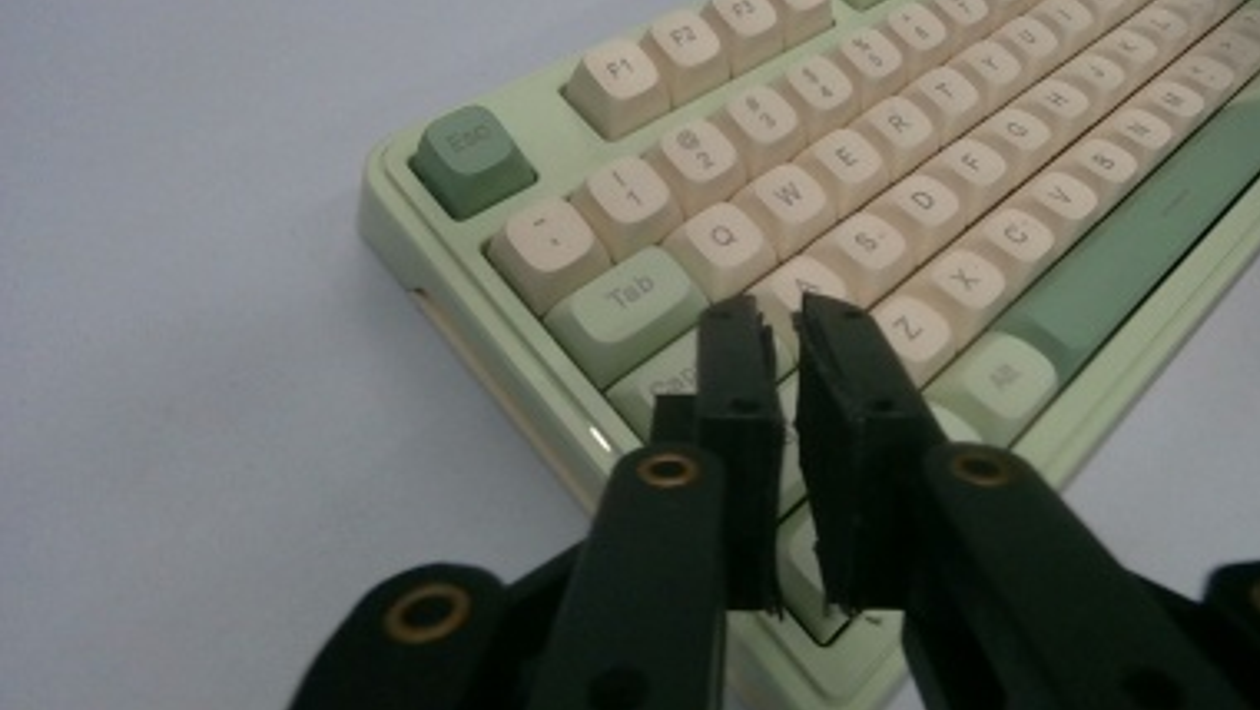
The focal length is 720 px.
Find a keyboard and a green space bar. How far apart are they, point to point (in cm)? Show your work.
Keyboard: at (989, 124), depth ≈ 17.4 cm
Green space bar: at (1082, 300), depth ≈ 14.8 cm
Gap across the image ≈ 4.4 cm
Depth gap = 17.4 − 14.8 = 2.6 cm
Straight-line distance = √(gap across the image² + depth gap²) = √(4.4² + 2.6²) = 5.1 cm
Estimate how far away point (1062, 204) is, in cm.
16.0
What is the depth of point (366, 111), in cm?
19.6
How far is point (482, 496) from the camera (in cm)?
14.2
